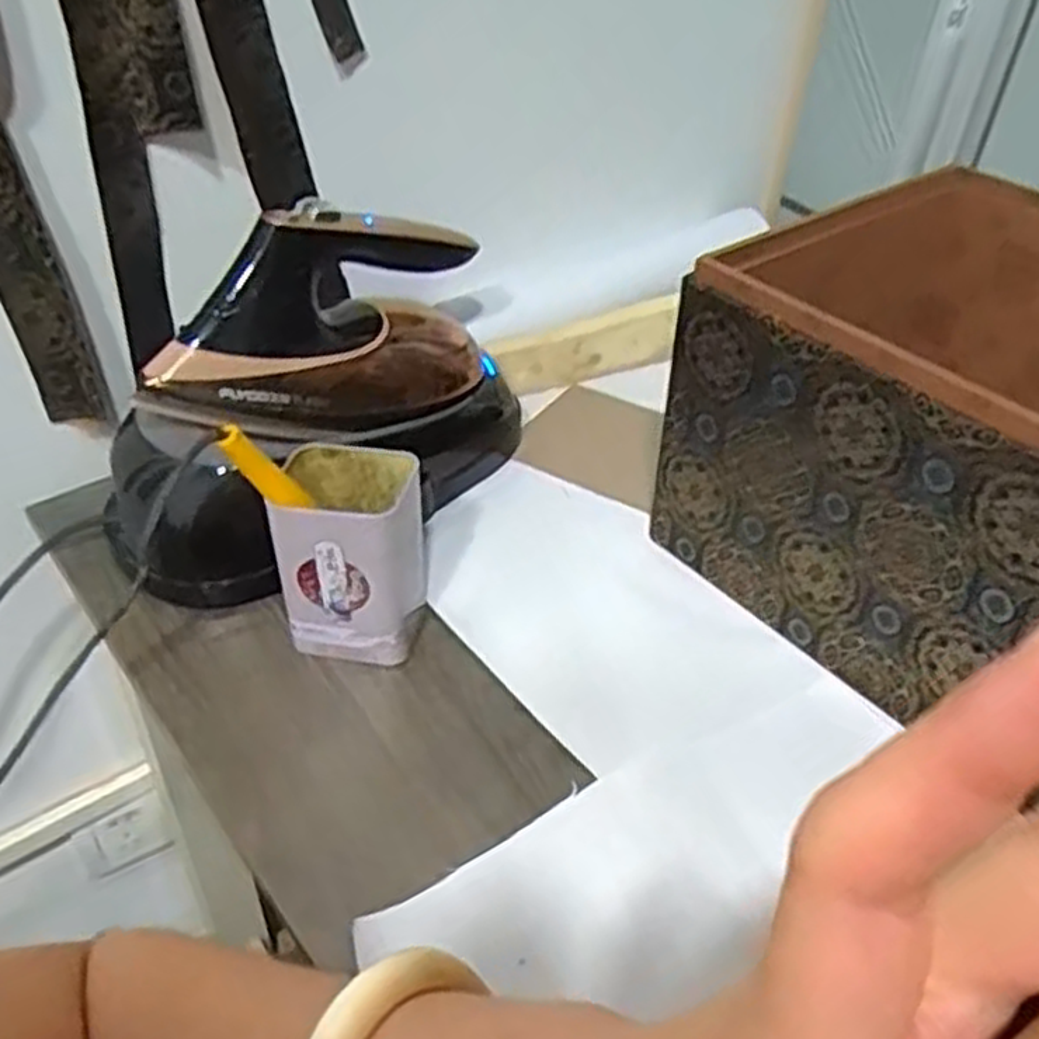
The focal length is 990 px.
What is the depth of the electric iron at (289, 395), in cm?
60.5
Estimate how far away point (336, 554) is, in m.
0.521
